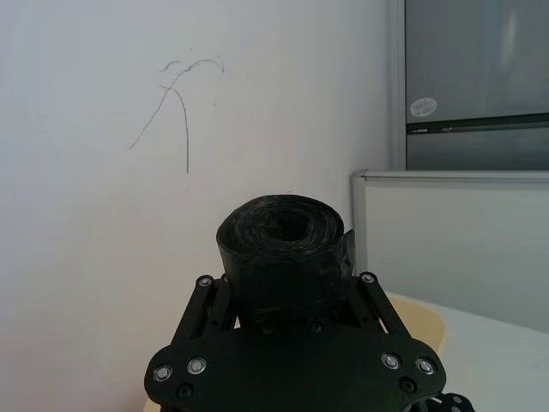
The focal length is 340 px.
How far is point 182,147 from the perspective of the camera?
421 millimetres

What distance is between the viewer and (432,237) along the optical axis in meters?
0.793

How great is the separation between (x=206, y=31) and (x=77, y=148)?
0.730ft

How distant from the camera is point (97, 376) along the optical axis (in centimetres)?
36.5

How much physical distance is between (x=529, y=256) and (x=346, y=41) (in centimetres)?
60.0

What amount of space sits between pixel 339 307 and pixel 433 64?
1.032m

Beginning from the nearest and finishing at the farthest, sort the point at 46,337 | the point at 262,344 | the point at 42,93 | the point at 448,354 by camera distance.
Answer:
the point at 262,344 → the point at 42,93 → the point at 46,337 → the point at 448,354

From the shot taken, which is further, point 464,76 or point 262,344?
point 464,76

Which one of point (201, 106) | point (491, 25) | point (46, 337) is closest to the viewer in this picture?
point (46, 337)

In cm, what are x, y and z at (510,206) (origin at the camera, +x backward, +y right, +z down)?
(-69.1, 49.0, -0.2)

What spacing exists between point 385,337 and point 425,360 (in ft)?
0.044

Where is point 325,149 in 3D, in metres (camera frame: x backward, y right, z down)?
(-0.723, 0.111, -0.123)

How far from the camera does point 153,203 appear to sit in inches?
15.75

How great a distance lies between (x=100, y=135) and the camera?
1.105ft

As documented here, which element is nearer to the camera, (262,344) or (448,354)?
(262,344)

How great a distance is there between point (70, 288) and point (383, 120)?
901 millimetres

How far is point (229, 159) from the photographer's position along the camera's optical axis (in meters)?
0.491

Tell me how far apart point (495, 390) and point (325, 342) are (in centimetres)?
52.1

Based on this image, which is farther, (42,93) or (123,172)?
(123,172)

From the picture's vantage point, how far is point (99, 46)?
0.325m

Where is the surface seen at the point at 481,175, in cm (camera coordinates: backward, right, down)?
(-70.3, 43.7, -6.7)

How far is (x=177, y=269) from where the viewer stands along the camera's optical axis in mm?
442

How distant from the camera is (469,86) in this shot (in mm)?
930
